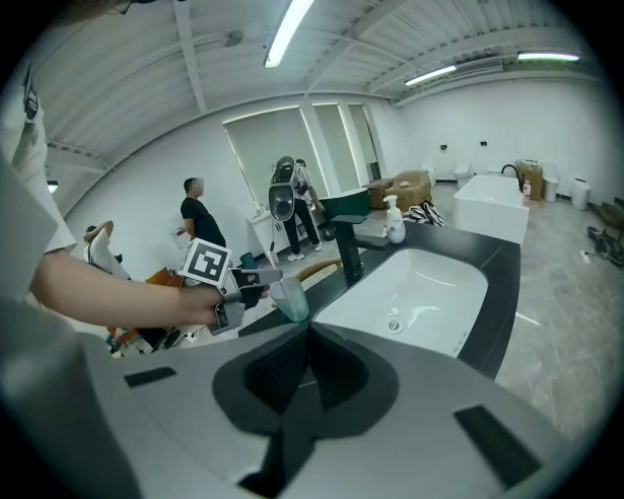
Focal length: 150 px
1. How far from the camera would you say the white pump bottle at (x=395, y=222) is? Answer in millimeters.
about 484 mm
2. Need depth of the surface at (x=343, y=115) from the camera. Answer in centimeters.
about 277.4 cm
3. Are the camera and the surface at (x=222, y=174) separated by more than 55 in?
yes
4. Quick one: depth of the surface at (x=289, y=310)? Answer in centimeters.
about 35.3 cm
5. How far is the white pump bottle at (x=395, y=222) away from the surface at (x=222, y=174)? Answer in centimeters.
about 263.9 cm
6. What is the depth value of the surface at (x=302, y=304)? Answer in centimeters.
about 35.7 cm
